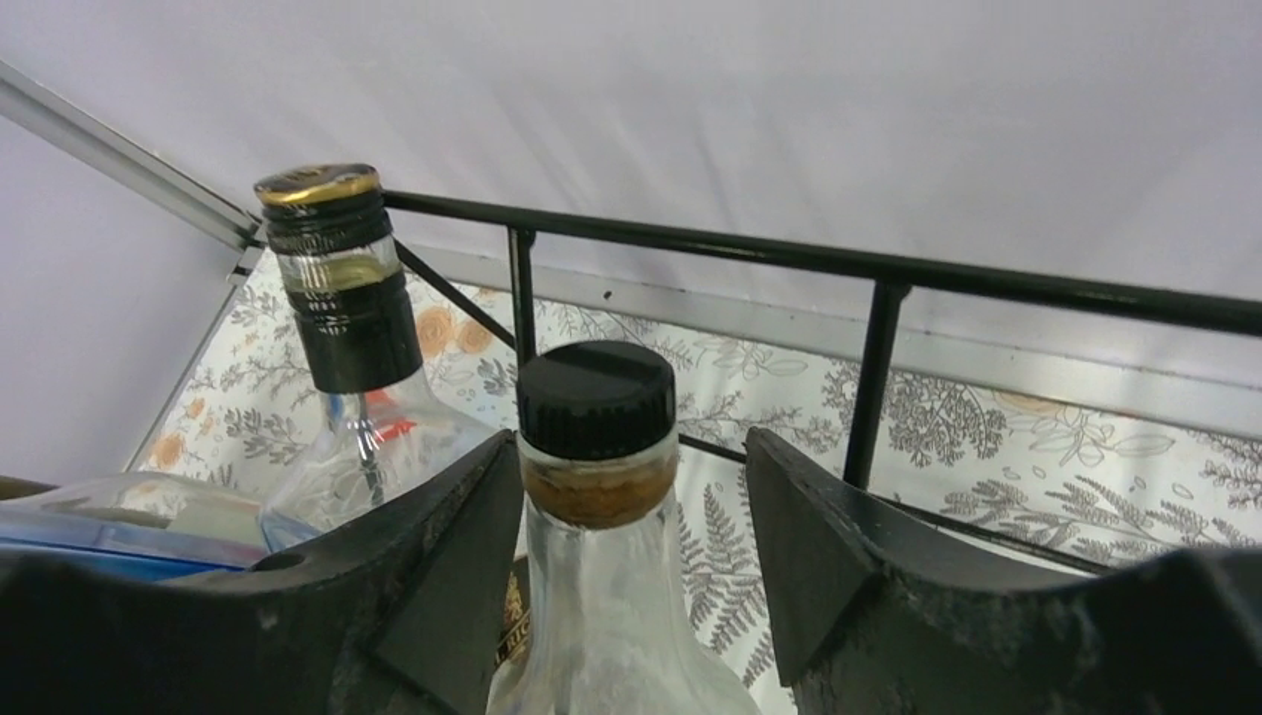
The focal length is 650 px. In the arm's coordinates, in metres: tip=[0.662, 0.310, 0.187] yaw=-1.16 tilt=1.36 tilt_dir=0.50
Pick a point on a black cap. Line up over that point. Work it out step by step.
Black cap: pixel (593, 386)
Where the gripper would land: (633, 444)
Error right in the image ≈ 0.010 m, after correcting for the viewing angle (in raw pixels, the point is left of the landing spot)
Error up in the image ≈ -0.005 m, after correcting for the viewing angle (in raw pixels, the point is above the landing spot)
Image right, in the arm's axes = (cos(yaw), sin(yaw)) = (cos(-1.16), sin(-1.16)) = (0.399, -0.917)
Image up, in the arm's axes = (-sin(yaw), cos(yaw)) = (0.917, 0.399)
Move = error right × image right + error up × image up = 0.010 × (0.399, -0.917) + (-0.005) × (0.917, 0.399) = (-0.001, -0.011) m
New position = tip + move = (0.662, 0.310) + (-0.001, -0.011) = (0.661, 0.299) m
Length of the move = √((-0.001)² + (-0.011)²) = 0.011 m
Lined up to begin with (within 0.02 m)? 0.011 < 0.02, so yes
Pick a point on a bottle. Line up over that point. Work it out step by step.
Bottle: pixel (576, 440)
Where the gripper would land: (633, 444)
Error right in the image ≈ 0.008 m, after correcting for the viewing angle (in raw pixels, the point is left of the landing spot)
Error up in the image ≈ -0.014 m
Image right, in the arm's axes = (cos(yaw), sin(yaw)) = (cos(-1.16), sin(-1.16)) = (0.399, -0.917)
Image up, in the arm's axes = (-sin(yaw), cos(yaw)) = (0.917, 0.399)
Move = error right × image right + error up × image up = 0.008 × (0.399, -0.917) + (-0.014) × (0.917, 0.399) = (-0.010, -0.013) m
New position = tip + move = (0.662, 0.310) + (-0.010, -0.013) = (0.652, 0.297) m
Length of the move = √((-0.010)² + (-0.013)²) = 0.016 m
Lined up to begin with (within 0.02 m)? 0.016 < 0.02, so yes
